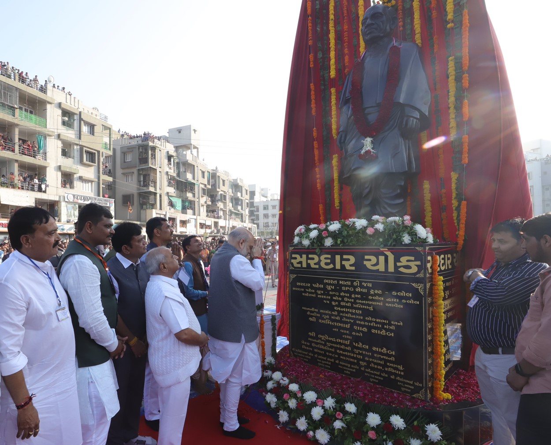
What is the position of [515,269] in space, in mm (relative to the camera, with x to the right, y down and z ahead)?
(1662, 326, 2270)

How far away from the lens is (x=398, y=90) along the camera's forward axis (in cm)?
379

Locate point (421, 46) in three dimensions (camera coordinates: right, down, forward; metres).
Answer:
(2.16, -2.59, 4.83)

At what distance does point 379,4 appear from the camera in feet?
13.1

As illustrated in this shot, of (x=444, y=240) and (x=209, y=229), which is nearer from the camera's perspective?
(x=444, y=240)

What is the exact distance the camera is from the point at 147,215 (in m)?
32.0

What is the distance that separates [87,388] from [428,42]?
5693 millimetres

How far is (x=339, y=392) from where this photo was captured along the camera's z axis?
10.3 feet

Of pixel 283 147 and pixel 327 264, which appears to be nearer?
pixel 327 264

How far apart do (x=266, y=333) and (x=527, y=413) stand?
14.2 ft

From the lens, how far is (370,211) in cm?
412

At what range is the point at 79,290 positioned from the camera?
6.59 ft

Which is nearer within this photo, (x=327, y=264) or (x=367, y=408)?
(x=367, y=408)

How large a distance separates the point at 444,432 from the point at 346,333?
1.17 meters

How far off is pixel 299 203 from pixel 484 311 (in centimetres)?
380

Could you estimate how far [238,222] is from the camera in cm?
5622

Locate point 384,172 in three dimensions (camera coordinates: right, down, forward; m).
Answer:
(1.28, -0.59, 3.84)

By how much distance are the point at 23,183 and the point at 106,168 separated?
37.7 feet

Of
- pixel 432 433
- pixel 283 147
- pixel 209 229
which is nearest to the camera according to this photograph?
pixel 432 433

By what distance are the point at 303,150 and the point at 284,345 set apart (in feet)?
11.0

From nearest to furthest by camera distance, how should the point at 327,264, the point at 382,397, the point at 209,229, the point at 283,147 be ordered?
the point at 382,397
the point at 327,264
the point at 283,147
the point at 209,229

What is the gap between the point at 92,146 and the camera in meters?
25.2

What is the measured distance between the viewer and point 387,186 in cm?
392
